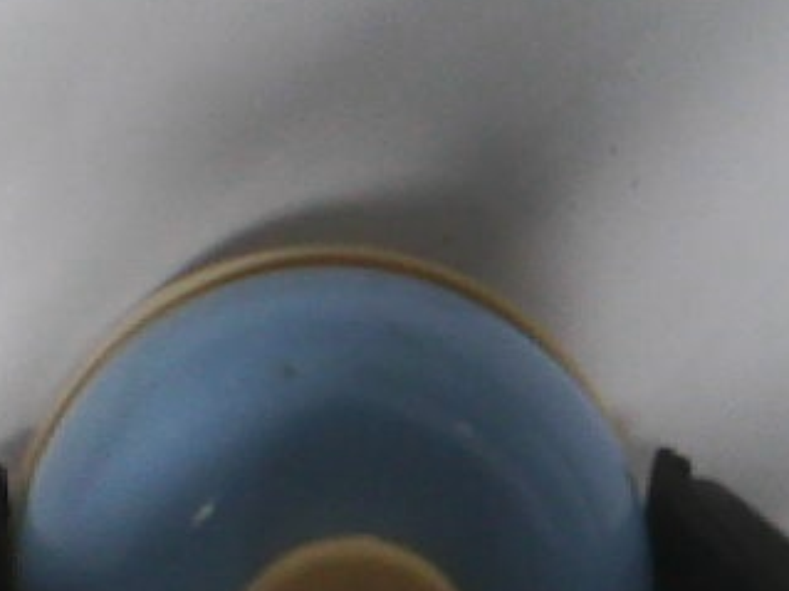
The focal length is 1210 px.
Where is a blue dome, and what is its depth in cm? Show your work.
Position in the image: (300, 399)
Edge pixels: (18, 587), (649, 587)
Size in pixels = 649 − 18 = 631 px
True size ≈ 5.4 cm
Distance = focal length × true size / size in pixels = 1210 × 5.4 / 631 = 10.4 cm
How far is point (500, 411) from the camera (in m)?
0.101
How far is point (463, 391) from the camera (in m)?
0.100
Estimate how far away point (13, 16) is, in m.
0.133
